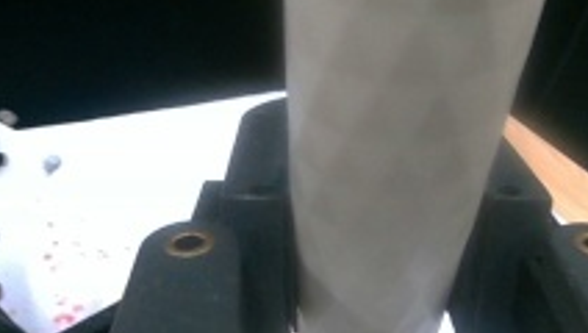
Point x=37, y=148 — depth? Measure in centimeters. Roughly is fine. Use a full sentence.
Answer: The depth of point x=37, y=148 is 19 cm.
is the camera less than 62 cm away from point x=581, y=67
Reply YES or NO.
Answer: NO.
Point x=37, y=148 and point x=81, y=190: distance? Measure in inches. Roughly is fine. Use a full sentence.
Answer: The actual distance between point x=37, y=148 and point x=81, y=190 is close to 7 in.
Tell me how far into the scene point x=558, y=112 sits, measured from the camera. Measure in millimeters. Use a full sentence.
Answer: Along the camera's viewing axis, point x=558, y=112 is 1358 mm out.
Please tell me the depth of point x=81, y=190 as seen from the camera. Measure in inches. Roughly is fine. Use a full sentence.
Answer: The distance from the camera to point x=81, y=190 is 14 in.
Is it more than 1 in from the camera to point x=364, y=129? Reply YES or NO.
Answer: YES.
